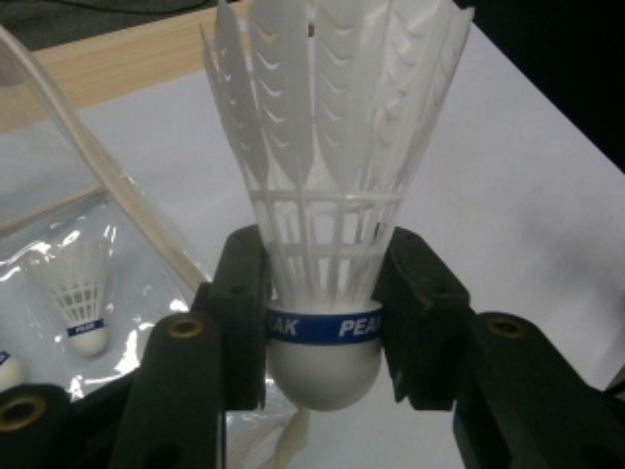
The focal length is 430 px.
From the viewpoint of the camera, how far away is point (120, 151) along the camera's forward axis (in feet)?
1.237

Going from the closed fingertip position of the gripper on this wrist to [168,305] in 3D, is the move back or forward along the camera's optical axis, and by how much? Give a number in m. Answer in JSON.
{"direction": "forward", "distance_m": 0.219}

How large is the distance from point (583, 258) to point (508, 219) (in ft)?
0.314

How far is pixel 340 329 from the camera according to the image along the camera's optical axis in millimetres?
80

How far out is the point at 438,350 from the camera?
0.243ft

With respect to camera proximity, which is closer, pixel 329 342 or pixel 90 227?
pixel 329 342

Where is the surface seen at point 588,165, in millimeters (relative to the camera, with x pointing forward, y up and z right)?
(575, 90, 356)

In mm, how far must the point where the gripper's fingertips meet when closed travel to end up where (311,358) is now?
38

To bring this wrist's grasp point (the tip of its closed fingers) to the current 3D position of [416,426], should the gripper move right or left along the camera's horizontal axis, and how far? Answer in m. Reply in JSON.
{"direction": "right", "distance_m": 0.086}

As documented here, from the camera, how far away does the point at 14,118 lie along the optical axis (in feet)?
1.166

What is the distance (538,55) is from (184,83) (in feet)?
2.197

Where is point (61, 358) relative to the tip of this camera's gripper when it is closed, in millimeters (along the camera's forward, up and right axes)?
(180, -83, -183)

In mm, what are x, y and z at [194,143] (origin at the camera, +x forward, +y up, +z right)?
(404, 88, -115)

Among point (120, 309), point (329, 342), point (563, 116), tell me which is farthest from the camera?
point (563, 116)

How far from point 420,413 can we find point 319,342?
1.075ft

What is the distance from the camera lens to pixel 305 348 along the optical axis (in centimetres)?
8.0

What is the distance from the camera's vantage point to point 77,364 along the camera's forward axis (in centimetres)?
29.5

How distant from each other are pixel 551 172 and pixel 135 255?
19.57 inches

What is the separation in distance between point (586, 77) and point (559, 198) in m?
0.394

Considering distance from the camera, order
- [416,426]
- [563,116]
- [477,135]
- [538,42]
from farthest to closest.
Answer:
[538,42], [563,116], [477,135], [416,426]

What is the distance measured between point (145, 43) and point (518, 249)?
18.56 inches

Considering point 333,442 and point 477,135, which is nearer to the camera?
point 333,442

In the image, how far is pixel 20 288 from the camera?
30.4cm

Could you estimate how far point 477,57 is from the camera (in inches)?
23.78

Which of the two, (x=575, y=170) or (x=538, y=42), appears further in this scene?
(x=538, y=42)

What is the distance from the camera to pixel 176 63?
1.502 ft

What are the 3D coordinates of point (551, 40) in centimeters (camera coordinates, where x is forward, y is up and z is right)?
(78.9, 34.8, 42.6)
